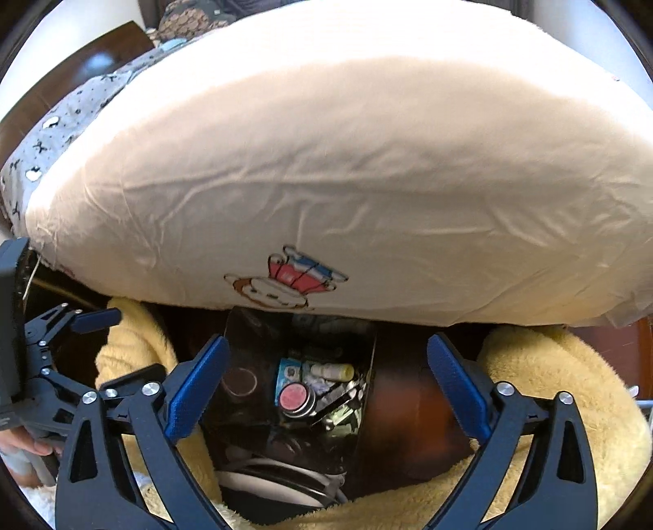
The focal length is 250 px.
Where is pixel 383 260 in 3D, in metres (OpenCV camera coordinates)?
(0.034, -0.004, 0.148)

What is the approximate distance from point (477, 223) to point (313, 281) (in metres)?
0.12

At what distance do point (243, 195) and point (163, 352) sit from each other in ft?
1.49

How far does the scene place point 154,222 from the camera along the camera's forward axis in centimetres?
15.1

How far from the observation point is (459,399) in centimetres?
7.6

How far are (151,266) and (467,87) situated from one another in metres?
0.28

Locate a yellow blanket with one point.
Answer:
(550, 367)

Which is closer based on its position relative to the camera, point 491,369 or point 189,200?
point 189,200

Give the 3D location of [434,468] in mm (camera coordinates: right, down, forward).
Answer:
(195, 357, 309)

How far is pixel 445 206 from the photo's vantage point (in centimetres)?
10.6

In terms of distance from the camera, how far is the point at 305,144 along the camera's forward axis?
0.327ft

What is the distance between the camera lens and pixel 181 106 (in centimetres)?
10.4

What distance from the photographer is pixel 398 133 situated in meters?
0.09

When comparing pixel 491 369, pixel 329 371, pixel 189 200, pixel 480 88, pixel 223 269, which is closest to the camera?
pixel 480 88

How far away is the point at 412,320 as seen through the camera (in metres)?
0.23

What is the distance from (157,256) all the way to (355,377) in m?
0.37

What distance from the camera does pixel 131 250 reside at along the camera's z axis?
185 millimetres

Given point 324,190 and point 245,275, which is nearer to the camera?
point 324,190
